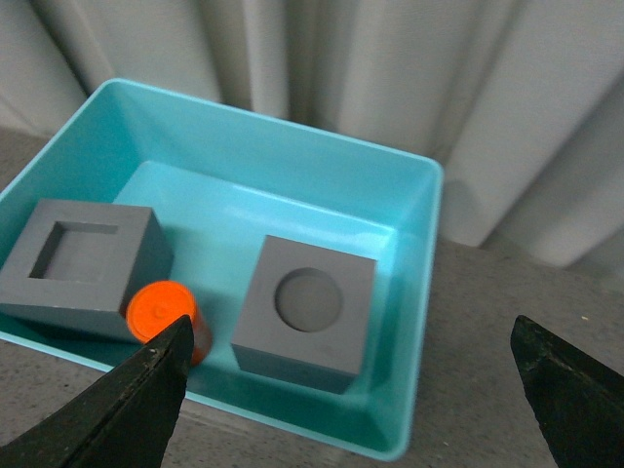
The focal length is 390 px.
- To tow the square-recess cube located at (x=81, y=257) toward the nearer side edge of the picture, do you pull it left?
= yes
- If the square-recess cube located at (x=81, y=257) were dragged vertically to the bottom of the photo, would the bottom-right quarter contain it?
= no
